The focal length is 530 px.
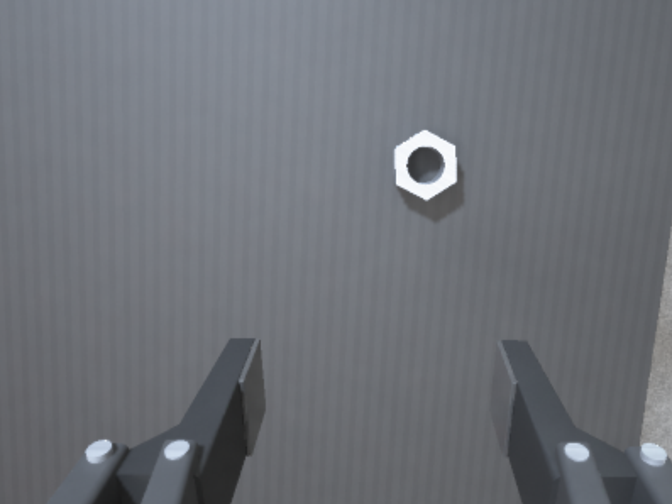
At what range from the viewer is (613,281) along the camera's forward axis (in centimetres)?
36.0

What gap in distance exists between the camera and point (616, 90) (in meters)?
0.34

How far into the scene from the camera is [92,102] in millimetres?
357

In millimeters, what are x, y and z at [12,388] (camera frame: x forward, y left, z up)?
(394, 222, -94)

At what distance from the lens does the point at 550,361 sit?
37.3 cm

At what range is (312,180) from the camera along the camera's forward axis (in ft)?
1.18

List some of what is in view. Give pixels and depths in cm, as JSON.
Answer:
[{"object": "nut", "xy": [444, 164], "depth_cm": 33.4}]

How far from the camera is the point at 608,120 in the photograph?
0.34 m

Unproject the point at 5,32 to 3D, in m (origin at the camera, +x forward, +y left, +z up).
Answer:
(0.352, 0.205, 0.138)

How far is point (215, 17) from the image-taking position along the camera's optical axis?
13.51 inches

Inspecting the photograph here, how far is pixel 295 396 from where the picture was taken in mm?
386

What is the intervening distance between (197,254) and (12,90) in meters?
0.15
